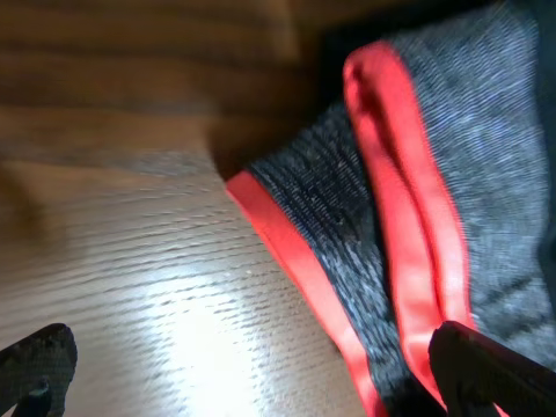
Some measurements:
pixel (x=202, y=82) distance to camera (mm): 117
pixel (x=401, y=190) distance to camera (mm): 113
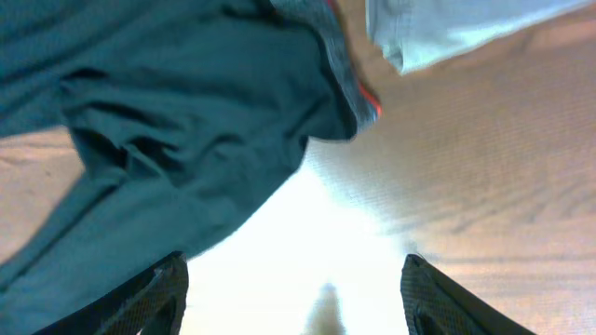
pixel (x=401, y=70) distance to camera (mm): 270
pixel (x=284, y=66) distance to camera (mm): 282
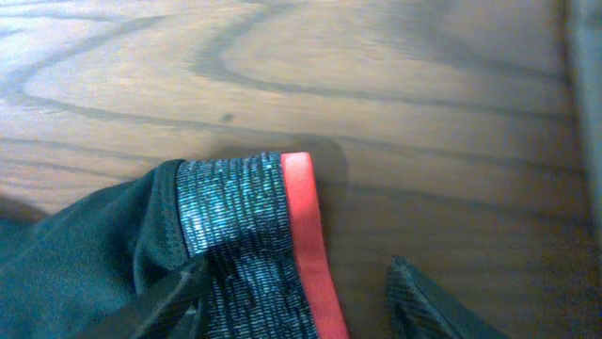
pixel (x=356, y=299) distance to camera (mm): 99
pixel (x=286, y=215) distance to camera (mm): 99
